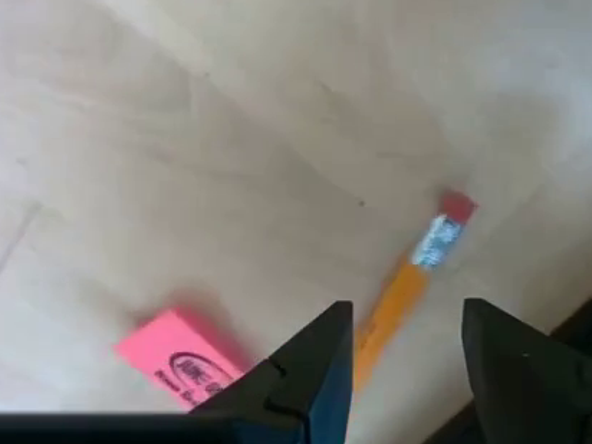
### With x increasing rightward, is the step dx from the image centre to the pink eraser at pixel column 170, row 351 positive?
no

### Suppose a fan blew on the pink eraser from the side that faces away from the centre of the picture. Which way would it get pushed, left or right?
right

